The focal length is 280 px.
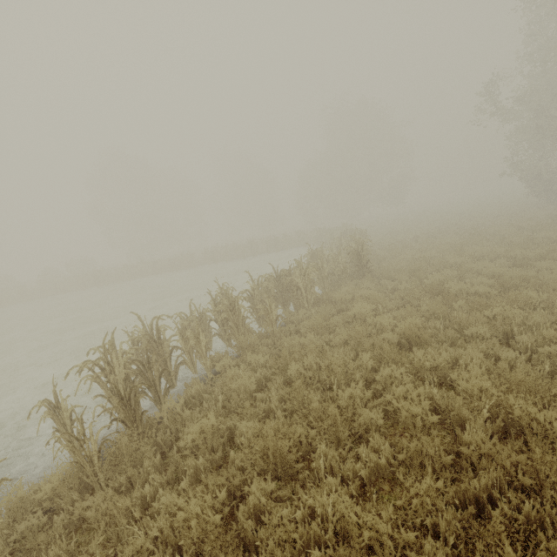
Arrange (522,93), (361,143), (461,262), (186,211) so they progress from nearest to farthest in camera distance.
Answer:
(461,262), (522,93), (361,143), (186,211)

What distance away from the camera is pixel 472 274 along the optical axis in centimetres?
971

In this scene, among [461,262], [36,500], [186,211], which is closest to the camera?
[36,500]

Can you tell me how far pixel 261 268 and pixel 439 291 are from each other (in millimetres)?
16547

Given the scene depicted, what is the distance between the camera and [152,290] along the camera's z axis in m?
22.8

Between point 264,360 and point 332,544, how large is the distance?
3.82m

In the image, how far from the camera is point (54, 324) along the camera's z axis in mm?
17562

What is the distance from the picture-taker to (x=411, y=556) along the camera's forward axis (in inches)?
99.7

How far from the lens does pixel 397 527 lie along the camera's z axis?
119 inches

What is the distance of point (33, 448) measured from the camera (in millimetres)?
5793

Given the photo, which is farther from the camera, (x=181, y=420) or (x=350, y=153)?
(x=350, y=153)

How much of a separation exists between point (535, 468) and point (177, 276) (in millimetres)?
27316

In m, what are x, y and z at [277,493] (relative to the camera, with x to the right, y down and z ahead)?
(-0.02, 2.67, 3.45)

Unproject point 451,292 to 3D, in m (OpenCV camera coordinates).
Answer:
(4.75, 0.39, 7.65)

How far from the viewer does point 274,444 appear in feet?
12.5

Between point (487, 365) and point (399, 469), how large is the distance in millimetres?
2556

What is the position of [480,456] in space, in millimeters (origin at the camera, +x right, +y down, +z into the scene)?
(2519, 2215, 3467)

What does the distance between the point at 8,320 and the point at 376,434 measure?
2756 centimetres

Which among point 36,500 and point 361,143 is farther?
point 361,143

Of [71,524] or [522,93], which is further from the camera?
[522,93]

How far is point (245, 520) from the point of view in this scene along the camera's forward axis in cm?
319
